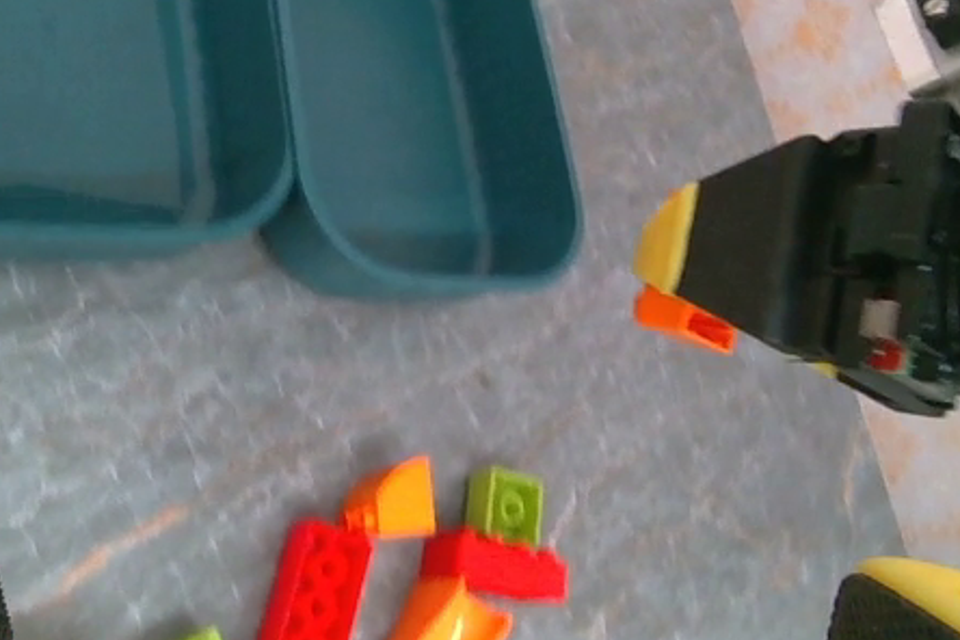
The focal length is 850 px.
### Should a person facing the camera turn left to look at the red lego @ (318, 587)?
No

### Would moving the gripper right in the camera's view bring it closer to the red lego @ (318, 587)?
No

